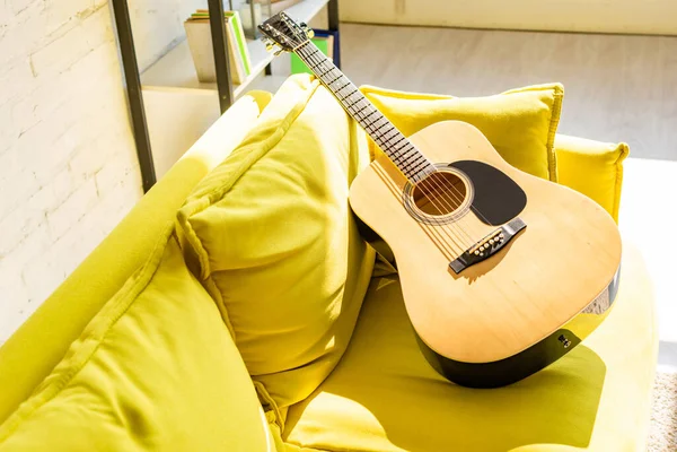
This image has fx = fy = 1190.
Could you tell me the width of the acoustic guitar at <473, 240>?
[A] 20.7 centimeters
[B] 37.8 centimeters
[B]
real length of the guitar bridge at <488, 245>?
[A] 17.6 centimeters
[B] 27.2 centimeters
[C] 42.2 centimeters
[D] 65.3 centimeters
[A]
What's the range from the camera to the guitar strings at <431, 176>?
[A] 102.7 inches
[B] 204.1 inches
[A]
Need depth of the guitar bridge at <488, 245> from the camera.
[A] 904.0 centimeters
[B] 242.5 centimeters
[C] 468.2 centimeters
[B]
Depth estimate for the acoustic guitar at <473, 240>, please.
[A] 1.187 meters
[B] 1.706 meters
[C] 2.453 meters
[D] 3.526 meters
[C]
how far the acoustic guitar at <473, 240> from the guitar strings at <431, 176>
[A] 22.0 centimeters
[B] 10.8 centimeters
[A]
